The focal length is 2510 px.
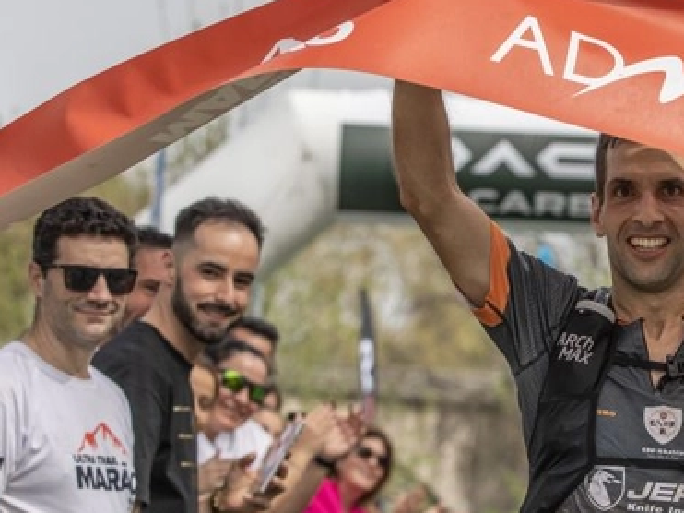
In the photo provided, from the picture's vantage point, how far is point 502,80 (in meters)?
5.02

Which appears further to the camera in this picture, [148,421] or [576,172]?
[576,172]

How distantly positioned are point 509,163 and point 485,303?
33.9 feet

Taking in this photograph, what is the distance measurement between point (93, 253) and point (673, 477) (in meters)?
2.15

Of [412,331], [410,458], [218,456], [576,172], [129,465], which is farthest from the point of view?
[412,331]

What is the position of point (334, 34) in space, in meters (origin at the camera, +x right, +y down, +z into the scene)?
(-0.01, -0.45, 5.12)

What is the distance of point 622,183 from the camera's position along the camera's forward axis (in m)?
5.41

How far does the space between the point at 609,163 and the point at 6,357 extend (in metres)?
1.99

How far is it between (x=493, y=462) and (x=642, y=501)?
49299mm

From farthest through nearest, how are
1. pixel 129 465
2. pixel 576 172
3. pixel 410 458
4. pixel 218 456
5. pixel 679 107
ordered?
1. pixel 410 458
2. pixel 576 172
3. pixel 218 456
4. pixel 129 465
5. pixel 679 107

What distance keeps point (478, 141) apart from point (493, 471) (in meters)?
38.9

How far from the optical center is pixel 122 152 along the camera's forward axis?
5.53 meters

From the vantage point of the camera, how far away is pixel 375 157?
52.8 feet

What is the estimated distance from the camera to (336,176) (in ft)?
53.2

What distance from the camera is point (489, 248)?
537 cm

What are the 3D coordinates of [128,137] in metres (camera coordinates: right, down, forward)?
(-0.45, -0.25, 5.37)

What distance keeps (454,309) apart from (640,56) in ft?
199

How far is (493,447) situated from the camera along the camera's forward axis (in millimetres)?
54364

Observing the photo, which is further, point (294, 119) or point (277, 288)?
point (277, 288)

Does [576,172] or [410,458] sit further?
[410,458]

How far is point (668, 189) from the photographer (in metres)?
5.39

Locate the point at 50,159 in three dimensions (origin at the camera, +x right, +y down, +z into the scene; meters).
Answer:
(-0.61, -0.21, 5.38)

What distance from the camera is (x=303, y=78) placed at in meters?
18.3
